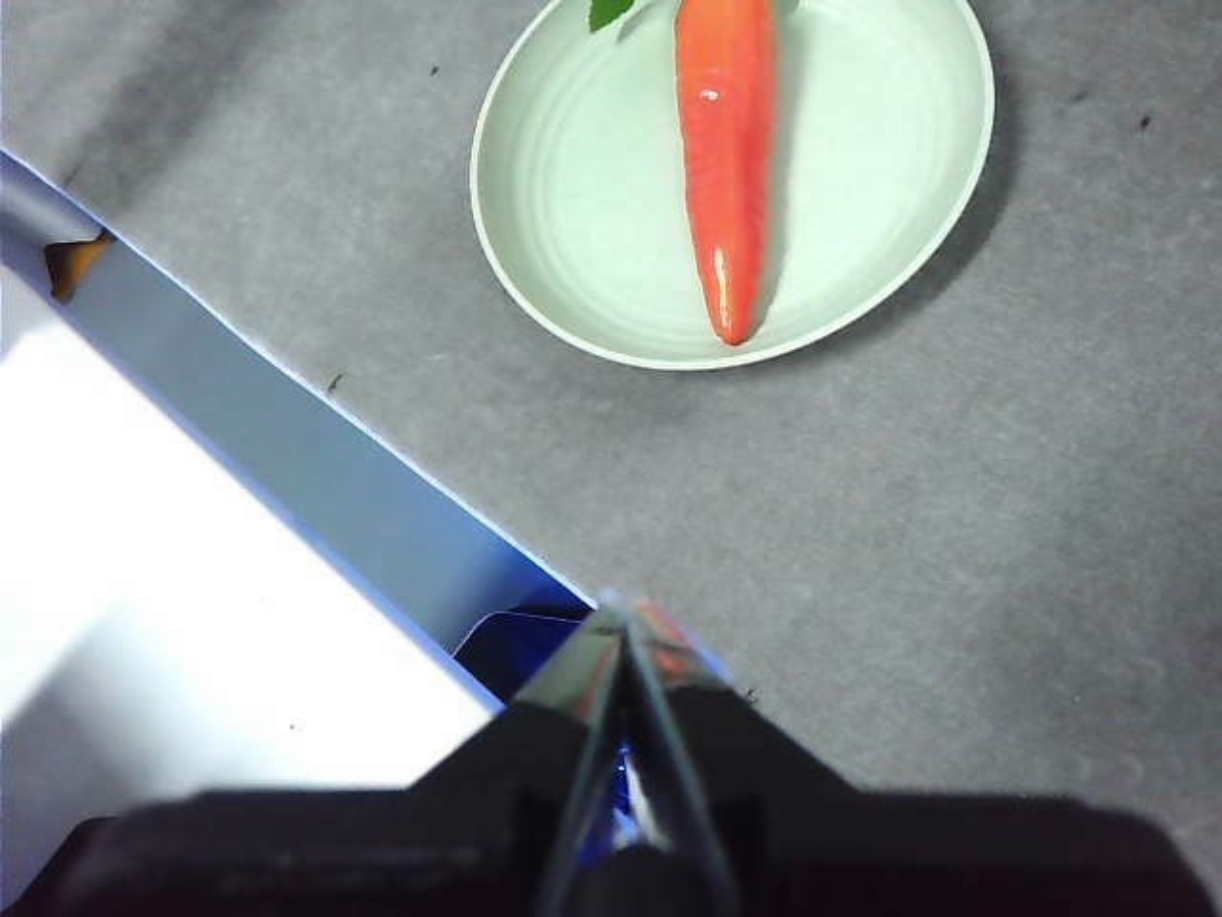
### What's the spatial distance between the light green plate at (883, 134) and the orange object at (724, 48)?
6.8cm

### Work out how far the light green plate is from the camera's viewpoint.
32.8cm

